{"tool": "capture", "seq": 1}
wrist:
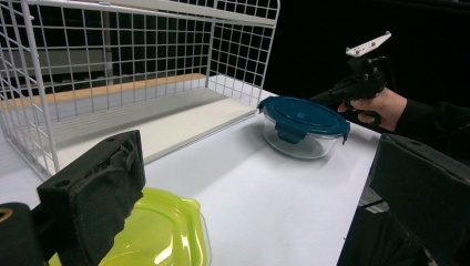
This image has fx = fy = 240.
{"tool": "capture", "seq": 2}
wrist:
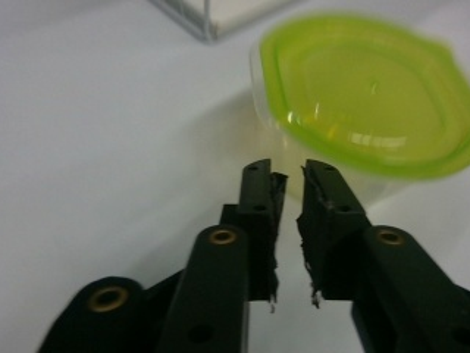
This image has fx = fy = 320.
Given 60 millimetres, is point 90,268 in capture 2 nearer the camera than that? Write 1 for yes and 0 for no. 0
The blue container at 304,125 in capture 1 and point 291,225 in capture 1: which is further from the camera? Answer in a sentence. Out of the blue container at 304,125 in capture 1 and point 291,225 in capture 1, the one further from the camera is the blue container at 304,125 in capture 1.
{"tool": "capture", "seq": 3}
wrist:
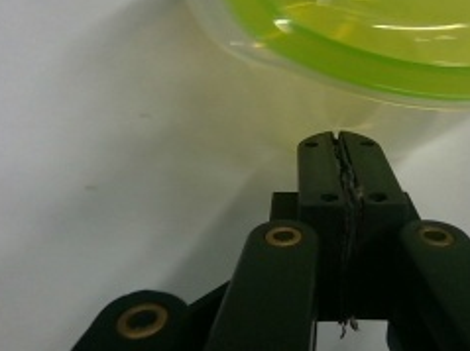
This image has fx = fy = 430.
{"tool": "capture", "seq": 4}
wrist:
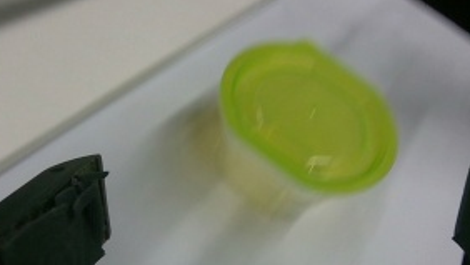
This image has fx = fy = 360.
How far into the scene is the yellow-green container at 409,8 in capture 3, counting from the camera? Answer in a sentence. The yellow-green container at 409,8 in capture 3 lies at roughly 158 millimetres from the camera.
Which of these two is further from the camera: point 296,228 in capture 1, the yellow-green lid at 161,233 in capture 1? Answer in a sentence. Comparing the yellow-green lid at 161,233 in capture 1 and point 296,228 in capture 1, the more distant object is point 296,228 in capture 1.
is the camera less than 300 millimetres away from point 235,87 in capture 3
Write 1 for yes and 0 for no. 1
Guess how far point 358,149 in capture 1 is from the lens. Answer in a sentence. The distance between the lens and point 358,149 in capture 1 is 475 millimetres.
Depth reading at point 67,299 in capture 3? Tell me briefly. Point 67,299 in capture 3 sits 116 millimetres from the camera.
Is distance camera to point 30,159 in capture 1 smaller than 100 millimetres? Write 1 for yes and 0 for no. 0
